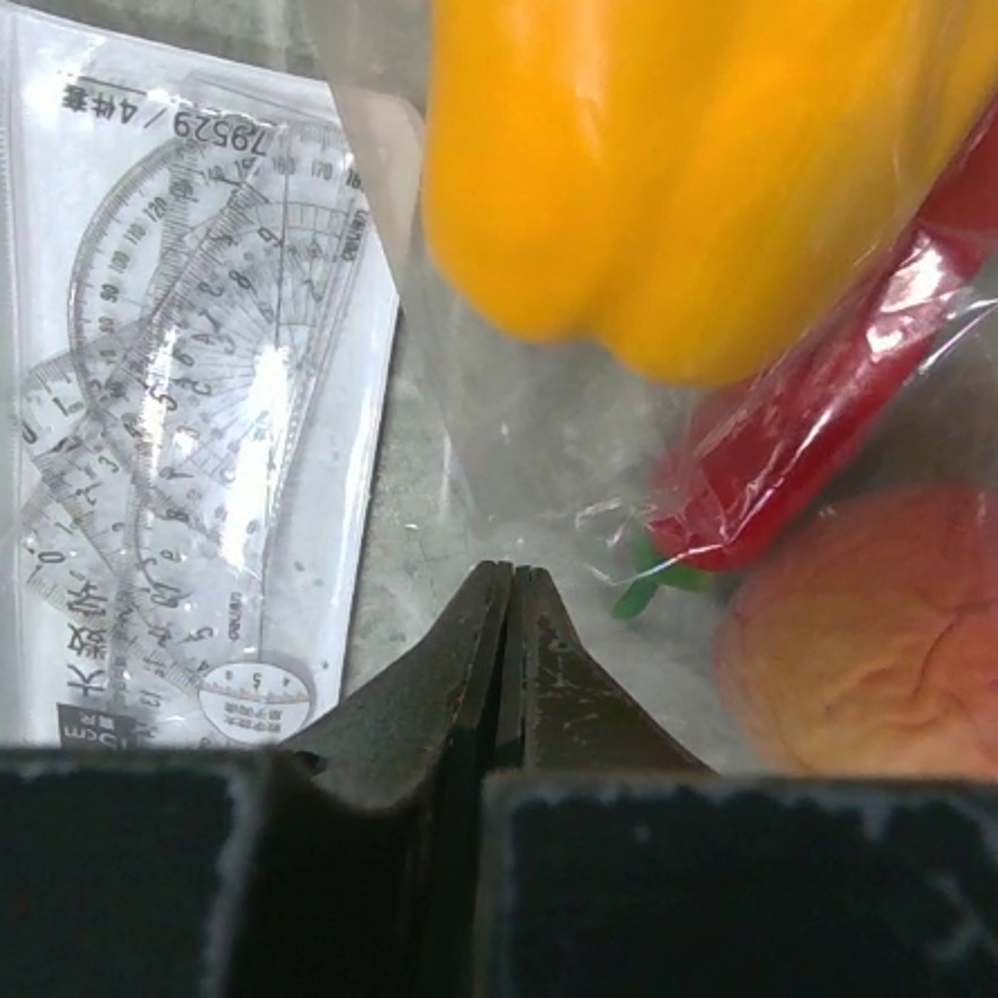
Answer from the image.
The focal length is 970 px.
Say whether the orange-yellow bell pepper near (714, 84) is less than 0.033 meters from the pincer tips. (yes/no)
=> No
